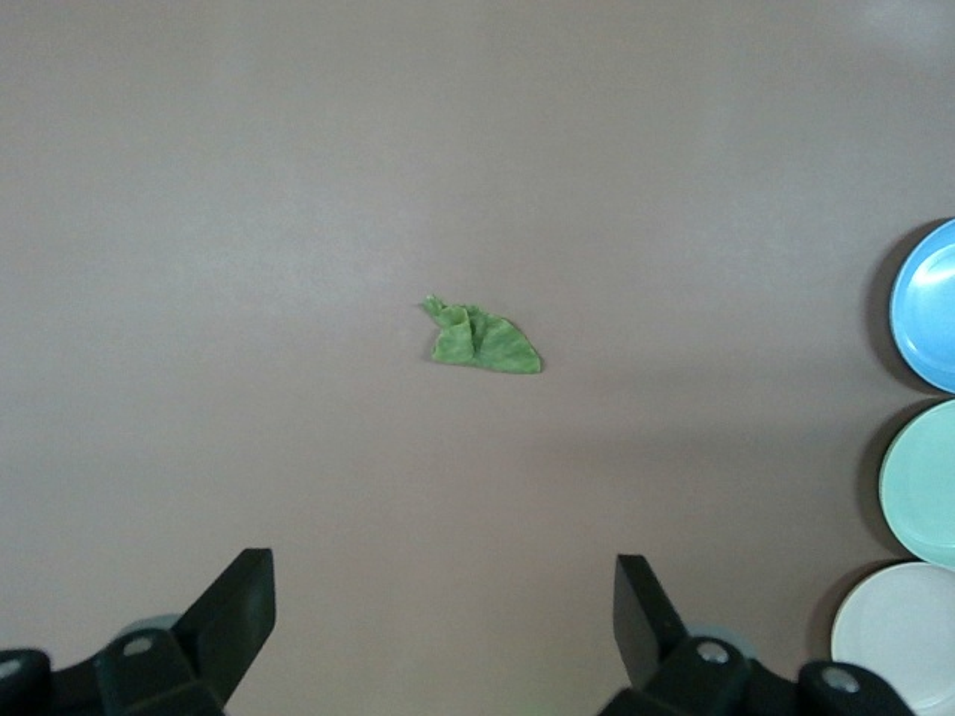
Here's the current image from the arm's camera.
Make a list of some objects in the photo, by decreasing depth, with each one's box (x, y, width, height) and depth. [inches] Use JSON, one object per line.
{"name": "white plate", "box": [831, 562, 124, 154], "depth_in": 26.3}
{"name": "mint green plate", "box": [880, 400, 75, 168], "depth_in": 25.6}
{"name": "green lettuce leaf", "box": [422, 295, 120, 79], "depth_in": 25.0}

